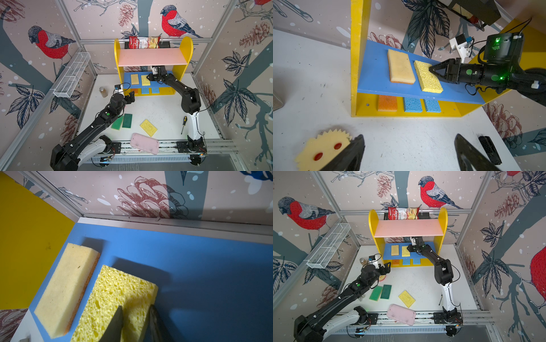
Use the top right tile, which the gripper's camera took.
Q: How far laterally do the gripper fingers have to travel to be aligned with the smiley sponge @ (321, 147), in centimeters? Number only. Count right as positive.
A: -19.1
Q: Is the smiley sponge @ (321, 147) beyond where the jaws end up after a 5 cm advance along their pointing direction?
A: Yes.
